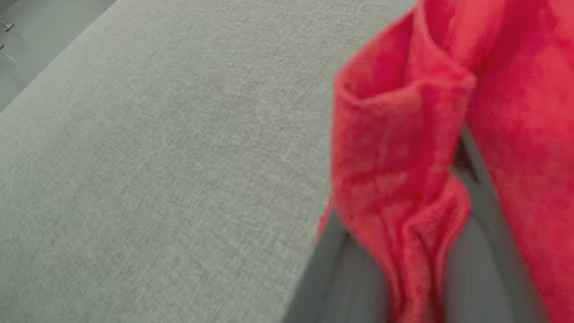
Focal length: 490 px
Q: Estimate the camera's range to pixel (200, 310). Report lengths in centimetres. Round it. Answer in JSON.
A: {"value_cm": 20}
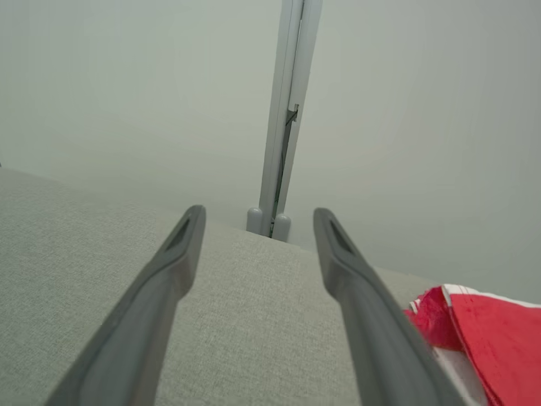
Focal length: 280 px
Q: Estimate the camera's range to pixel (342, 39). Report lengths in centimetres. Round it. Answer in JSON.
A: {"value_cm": 49}
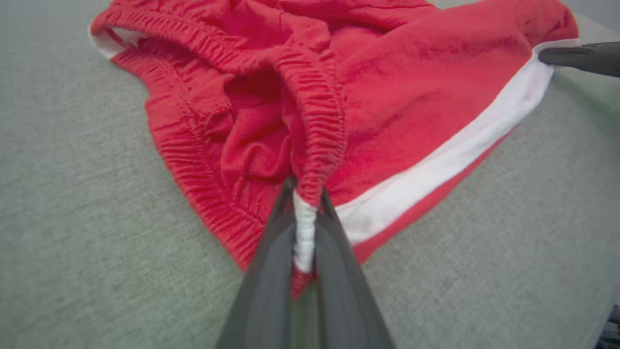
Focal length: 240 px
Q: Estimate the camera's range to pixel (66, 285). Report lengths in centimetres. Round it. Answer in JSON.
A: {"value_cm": 8}
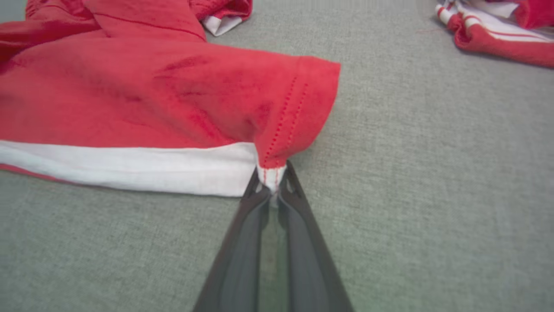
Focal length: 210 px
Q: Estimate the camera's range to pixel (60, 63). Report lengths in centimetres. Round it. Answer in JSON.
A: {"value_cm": 12}
